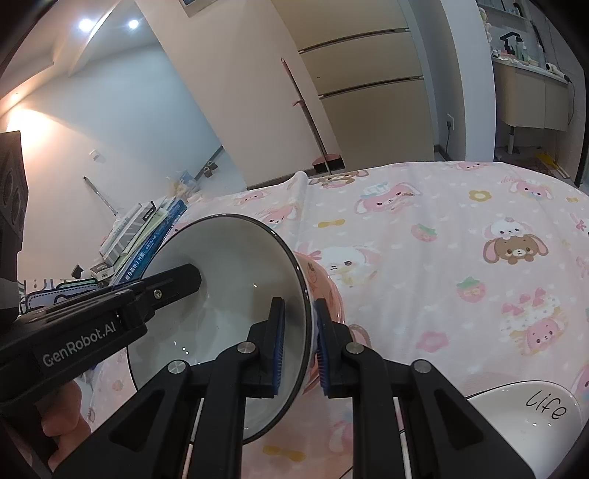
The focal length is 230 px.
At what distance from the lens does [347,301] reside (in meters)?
0.20

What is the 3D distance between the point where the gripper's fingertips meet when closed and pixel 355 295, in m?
0.10

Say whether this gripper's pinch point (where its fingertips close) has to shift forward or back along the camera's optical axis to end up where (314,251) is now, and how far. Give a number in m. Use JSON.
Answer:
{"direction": "forward", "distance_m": 0.136}

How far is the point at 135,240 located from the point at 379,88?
1.07 m

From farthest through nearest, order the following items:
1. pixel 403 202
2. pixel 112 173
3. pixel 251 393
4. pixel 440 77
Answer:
1. pixel 112 173
2. pixel 440 77
3. pixel 403 202
4. pixel 251 393

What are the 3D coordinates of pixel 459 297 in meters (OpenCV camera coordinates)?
(0.147, 0.046, 0.157)

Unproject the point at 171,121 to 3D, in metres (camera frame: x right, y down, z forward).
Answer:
(-1.692, -1.743, 2.464)

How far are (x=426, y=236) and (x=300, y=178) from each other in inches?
8.59

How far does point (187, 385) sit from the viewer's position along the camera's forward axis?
5.8cm

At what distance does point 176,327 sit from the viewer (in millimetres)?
131

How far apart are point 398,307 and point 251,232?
0.14 meters

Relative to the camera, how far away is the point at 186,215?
454 millimetres

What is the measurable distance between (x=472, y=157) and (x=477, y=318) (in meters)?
1.37

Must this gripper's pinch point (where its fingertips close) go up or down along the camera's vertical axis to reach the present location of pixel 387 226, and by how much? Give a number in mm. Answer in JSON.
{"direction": "up", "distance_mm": 60}

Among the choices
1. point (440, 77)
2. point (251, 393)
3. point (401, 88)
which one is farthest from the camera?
point (440, 77)

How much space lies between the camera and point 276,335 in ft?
0.28

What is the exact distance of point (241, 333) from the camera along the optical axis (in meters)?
0.14

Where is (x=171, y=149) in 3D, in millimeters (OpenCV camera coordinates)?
(-1627, -1297, 2502)

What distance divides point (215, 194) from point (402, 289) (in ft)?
8.00

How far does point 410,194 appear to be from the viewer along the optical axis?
10.16 inches

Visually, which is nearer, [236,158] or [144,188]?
[236,158]

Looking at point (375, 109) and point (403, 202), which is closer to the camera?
point (403, 202)

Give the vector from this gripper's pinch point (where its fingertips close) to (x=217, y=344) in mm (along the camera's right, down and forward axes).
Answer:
(-53, 30, 8)

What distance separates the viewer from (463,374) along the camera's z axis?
11.5 cm

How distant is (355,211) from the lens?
281 millimetres

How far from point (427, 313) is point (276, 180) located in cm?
181.4

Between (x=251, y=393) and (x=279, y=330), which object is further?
(x=279, y=330)
